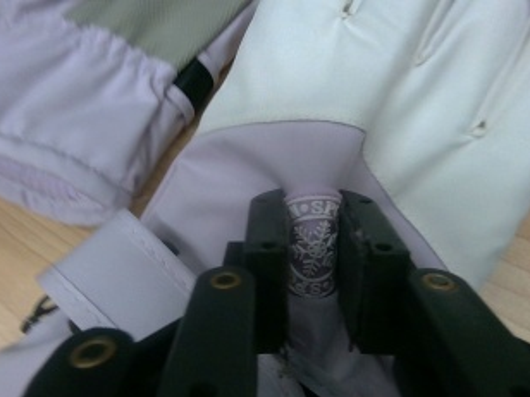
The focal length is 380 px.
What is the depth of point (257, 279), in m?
0.075
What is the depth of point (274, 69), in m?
0.111
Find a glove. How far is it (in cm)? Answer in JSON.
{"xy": [406, 102], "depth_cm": 11.5}
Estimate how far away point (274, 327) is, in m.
0.078
